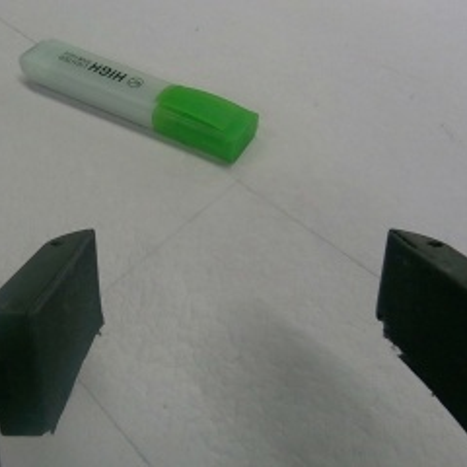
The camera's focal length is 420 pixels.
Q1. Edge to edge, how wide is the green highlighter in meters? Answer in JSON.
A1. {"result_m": 0.022}

